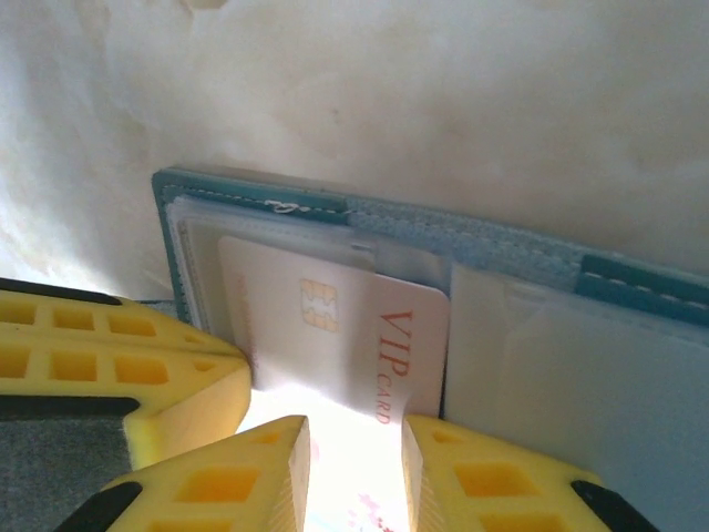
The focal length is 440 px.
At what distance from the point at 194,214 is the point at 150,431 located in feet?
0.157

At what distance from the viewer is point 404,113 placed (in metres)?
0.073

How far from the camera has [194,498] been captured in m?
0.067

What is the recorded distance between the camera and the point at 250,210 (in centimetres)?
9.4

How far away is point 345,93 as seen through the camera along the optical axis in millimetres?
77

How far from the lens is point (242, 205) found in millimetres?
96

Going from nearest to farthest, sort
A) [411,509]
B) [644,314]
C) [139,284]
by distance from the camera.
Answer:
[644,314], [411,509], [139,284]

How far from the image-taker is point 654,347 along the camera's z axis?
2.46 inches

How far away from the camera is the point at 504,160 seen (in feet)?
0.224

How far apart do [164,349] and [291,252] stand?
0.124ft

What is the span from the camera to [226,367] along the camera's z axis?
100 mm

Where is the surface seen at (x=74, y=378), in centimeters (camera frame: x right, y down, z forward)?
(-5.4, 2.1, 8.3)

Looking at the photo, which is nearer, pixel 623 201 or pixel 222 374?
pixel 623 201

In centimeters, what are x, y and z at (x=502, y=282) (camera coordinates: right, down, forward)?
(2.4, 0.2, 7.0)

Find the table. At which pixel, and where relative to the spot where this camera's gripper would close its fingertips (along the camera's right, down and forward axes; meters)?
(443,89), offset (0.013, -0.064, -0.025)

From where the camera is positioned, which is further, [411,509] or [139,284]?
[139,284]

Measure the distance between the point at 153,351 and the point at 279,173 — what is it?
0.047 metres
